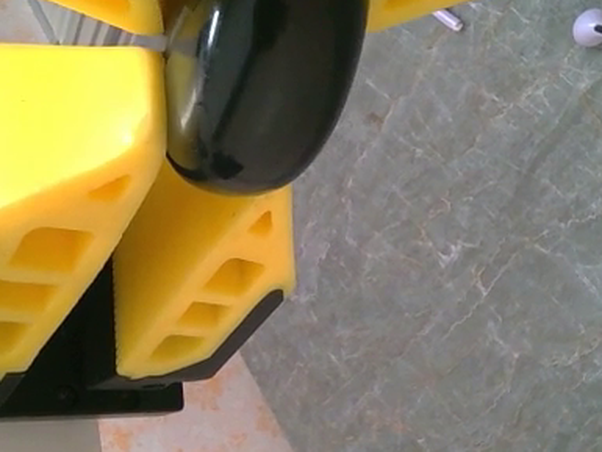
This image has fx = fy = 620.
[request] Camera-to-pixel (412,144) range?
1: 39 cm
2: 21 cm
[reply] 1: 39 cm
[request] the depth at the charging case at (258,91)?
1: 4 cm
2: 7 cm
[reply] 2: 7 cm
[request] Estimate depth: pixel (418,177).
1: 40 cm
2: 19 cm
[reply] 1: 40 cm
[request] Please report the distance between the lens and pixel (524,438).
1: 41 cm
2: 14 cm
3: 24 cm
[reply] 1: 41 cm
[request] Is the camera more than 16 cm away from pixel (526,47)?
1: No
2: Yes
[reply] 2: Yes
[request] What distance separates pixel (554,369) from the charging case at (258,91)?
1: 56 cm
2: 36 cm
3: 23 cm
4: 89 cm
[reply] 2: 36 cm
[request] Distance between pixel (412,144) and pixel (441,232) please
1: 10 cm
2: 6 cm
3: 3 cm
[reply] 2: 6 cm
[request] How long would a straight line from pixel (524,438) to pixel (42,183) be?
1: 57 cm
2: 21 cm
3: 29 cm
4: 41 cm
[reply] 4: 41 cm
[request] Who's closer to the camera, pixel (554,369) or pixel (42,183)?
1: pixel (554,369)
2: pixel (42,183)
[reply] 2: pixel (42,183)
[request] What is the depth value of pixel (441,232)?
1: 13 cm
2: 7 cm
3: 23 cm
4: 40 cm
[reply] 4: 40 cm
